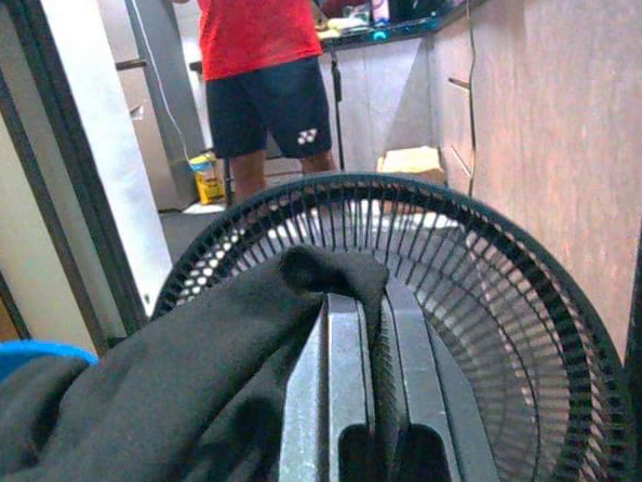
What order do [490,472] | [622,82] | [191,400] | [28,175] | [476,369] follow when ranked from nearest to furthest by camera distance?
[490,472] < [191,400] < [476,369] < [622,82] < [28,175]

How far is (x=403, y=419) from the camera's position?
0.228 ft

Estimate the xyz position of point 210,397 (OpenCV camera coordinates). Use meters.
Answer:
(-0.028, 0.039, 0.110)

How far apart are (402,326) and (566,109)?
547 millimetres

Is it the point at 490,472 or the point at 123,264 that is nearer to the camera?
the point at 490,472

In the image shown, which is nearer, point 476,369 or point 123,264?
point 476,369

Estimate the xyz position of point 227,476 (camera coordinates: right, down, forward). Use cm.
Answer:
(-2.3, 5.8, 11.0)

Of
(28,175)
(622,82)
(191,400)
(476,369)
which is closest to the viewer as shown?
(191,400)

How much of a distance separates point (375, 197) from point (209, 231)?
10.6 cm

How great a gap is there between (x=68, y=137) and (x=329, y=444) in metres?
1.145

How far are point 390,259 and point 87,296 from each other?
3.196 feet

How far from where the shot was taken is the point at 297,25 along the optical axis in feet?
3.679

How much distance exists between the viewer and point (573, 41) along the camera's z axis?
0.487 m

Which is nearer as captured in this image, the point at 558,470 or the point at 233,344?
the point at 233,344

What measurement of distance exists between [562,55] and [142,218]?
108.2 cm

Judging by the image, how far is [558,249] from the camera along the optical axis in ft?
1.953

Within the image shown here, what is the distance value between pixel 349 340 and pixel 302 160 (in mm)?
1220

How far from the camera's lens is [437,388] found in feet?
0.239

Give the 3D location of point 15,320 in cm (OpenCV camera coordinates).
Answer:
(-80.2, 20.8, 114.1)

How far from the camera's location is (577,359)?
24.0 centimetres

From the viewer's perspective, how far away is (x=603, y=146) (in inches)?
17.15

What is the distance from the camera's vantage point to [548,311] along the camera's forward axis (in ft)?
0.796

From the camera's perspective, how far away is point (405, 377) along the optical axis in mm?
74
